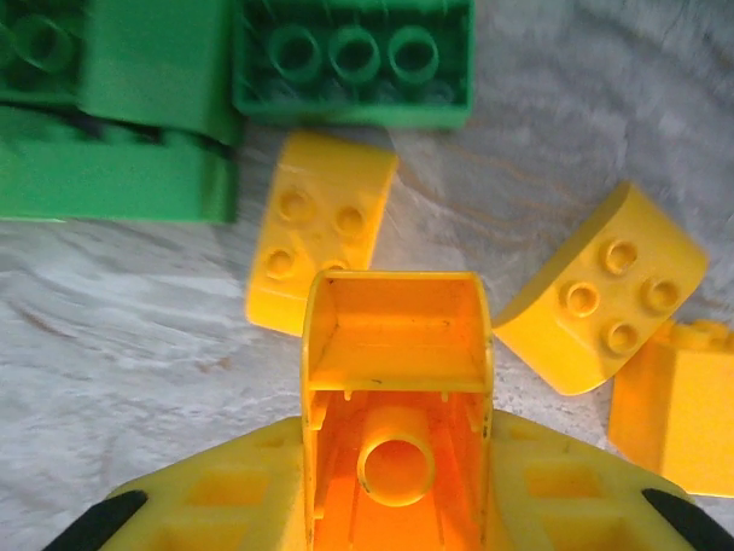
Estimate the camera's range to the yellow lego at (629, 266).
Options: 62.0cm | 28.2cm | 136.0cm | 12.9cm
12.9cm
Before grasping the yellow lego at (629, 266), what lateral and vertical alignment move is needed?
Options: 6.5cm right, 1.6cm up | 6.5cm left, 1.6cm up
6.5cm right, 1.6cm up
